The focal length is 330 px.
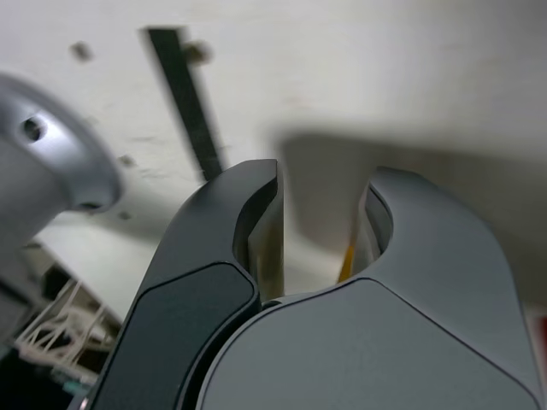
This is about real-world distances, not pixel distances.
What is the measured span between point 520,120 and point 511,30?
0.094ft

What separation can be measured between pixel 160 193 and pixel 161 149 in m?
0.041

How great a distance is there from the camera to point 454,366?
51mm

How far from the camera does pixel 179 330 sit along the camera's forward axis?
0.064 metres

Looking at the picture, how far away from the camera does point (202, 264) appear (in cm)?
7.7

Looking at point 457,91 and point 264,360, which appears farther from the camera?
point 457,91

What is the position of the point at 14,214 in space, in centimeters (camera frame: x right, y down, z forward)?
(-14.8, 0.5, 19.1)

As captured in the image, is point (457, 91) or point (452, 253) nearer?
point (452, 253)

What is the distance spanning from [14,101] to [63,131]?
28 mm

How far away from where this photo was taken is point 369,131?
0.125 m

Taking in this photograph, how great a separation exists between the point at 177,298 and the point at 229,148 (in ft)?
0.327

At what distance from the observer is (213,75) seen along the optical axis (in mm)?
131

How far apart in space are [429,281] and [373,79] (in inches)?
2.86

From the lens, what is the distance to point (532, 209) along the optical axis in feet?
0.405

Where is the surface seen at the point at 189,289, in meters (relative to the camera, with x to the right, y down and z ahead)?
(-0.018, 0.018, 0.072)

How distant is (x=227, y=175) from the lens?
0.107 meters

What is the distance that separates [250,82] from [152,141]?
0.242 ft

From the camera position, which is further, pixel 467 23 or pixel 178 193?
pixel 178 193

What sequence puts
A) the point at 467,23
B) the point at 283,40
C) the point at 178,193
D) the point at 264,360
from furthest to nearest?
the point at 178,193
the point at 283,40
the point at 467,23
the point at 264,360

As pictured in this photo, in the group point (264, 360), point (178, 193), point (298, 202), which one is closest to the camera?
point (264, 360)

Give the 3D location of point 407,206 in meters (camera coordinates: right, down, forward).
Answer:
(0.034, 0.000, 0.083)

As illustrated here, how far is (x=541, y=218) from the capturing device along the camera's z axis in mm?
125

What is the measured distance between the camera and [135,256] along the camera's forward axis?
0.307 m
